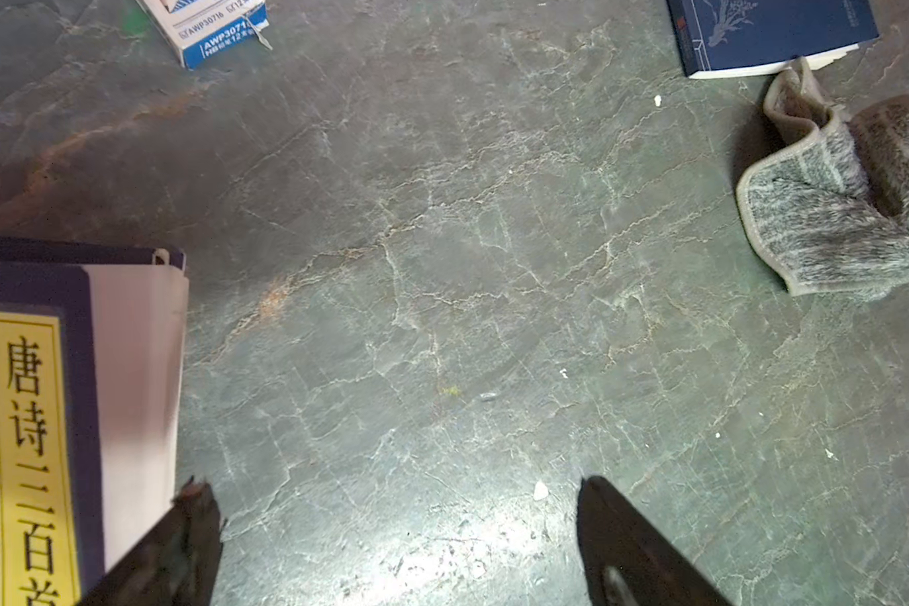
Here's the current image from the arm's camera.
Is the crumpled grey cloth at pixel 849,201 lost if only the left half of the frame is kept?
=> yes
Which border of the image, left or right, is farther from the crumpled grey cloth at pixel 849,201?
=> left
